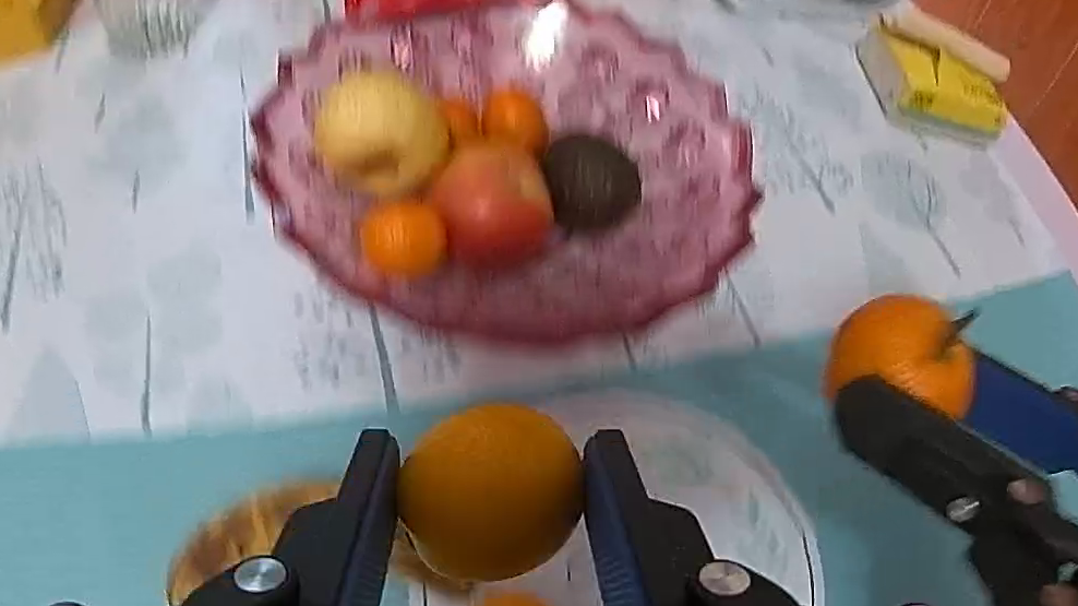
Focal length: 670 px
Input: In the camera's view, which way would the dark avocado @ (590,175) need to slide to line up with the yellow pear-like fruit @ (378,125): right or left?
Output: Left.
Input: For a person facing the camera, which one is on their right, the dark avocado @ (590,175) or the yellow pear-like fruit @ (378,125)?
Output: The yellow pear-like fruit.
